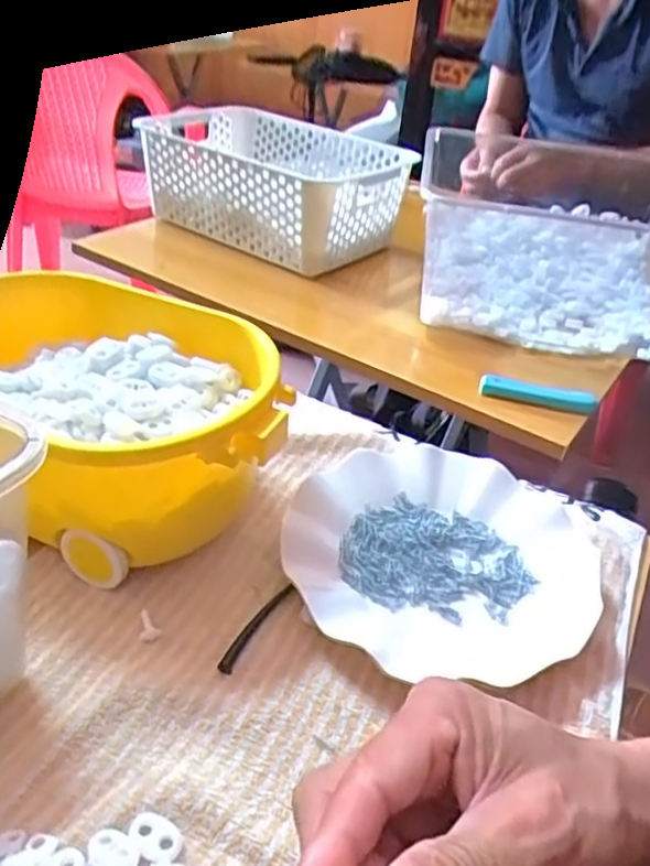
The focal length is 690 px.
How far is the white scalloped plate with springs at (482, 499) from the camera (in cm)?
42.6
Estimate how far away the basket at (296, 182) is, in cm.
85.6
